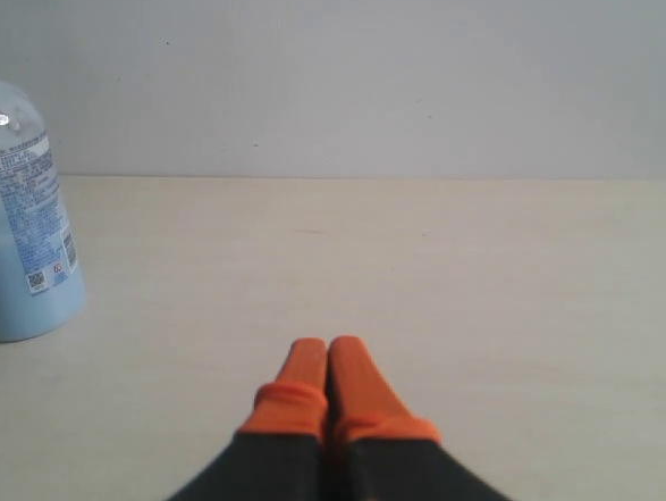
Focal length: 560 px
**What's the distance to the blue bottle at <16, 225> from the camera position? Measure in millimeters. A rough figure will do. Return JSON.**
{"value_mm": 390}

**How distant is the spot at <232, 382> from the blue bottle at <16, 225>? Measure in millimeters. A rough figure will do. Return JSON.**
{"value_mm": 187}

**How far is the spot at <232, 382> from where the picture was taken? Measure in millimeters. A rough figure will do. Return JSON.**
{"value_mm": 396}

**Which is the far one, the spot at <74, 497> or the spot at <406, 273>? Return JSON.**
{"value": "spot at <406, 273>"}

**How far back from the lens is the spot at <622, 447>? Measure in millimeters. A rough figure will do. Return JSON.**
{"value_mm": 353}

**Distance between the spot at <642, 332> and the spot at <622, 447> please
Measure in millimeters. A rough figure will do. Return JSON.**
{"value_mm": 125}

